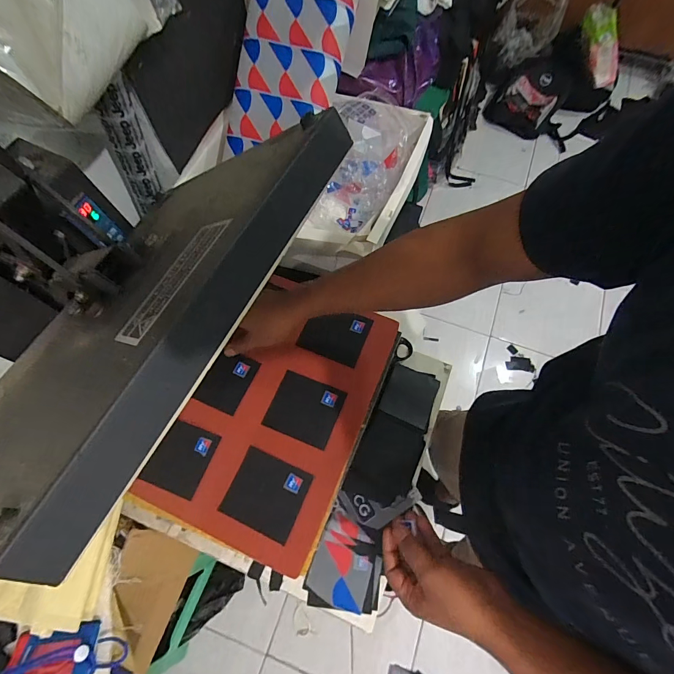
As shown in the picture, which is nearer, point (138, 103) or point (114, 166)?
point (138, 103)

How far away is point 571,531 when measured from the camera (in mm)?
277

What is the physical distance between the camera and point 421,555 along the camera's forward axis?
37.6 centimetres

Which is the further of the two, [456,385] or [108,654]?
[456,385]

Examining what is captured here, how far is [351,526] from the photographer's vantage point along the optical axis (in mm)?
594

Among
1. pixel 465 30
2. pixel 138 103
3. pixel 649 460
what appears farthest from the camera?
pixel 465 30

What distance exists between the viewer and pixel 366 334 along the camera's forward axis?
569mm

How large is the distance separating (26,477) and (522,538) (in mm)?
412

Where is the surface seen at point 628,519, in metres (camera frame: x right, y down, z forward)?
(0.196, 0.123, 0.241)

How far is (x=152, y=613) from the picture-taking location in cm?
59.4

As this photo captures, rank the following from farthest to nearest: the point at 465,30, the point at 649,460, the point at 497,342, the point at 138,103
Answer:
1. the point at 497,342
2. the point at 465,30
3. the point at 138,103
4. the point at 649,460

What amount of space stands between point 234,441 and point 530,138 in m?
1.975

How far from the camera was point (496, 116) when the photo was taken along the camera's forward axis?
5.578 ft

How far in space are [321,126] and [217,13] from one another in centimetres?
65.4

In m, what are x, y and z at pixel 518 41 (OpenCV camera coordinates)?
(0.830, -1.350, 1.644)

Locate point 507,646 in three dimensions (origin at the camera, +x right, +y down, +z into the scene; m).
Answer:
(0.147, 0.266, 0.309)

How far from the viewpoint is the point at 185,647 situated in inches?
38.80

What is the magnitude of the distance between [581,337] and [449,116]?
3.088 ft

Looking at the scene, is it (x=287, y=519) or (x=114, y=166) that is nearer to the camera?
(x=287, y=519)

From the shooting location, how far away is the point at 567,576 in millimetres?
291

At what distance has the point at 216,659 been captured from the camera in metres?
0.994

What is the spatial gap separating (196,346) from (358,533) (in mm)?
489

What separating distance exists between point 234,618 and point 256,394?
0.892 meters
